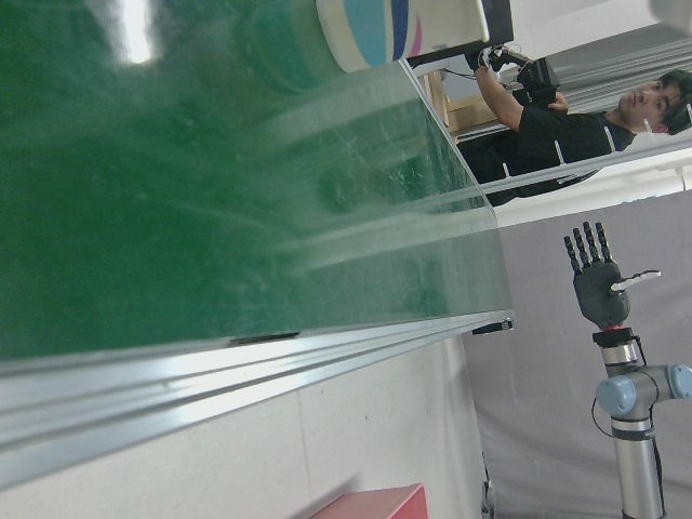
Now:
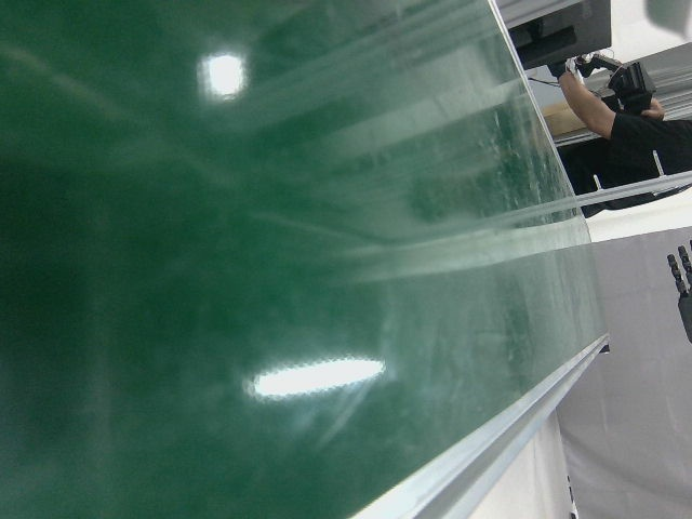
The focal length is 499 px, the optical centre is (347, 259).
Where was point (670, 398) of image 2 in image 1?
[571, 370]
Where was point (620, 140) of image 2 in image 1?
[527, 131]
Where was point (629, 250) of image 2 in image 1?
[534, 234]
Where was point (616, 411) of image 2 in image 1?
[524, 384]
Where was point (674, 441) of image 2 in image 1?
[574, 409]
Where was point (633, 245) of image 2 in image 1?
[537, 230]
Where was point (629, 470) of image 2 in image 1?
[536, 439]
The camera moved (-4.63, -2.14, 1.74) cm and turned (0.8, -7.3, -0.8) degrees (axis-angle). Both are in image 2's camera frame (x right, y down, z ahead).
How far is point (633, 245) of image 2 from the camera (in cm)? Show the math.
Same point in image 1: (537, 230)
Lens distortion: small
Corrected for the turn = (537, 230) rotated by (-0.8, 7.3, 0.8) degrees = (614, 239)
Parallax in x = 614 - 633 = -19 px
Pixels from centre = 614 - 347 = 267 px
Depth = (focal length * move right - pixels from centre * move ahead) / parallax = (499 * (-4.63) - 267 * 1.74) / (-19) = (-2310.37 - 464.58) / (-19) = -2774.95 / (-19) = 146.0 cm
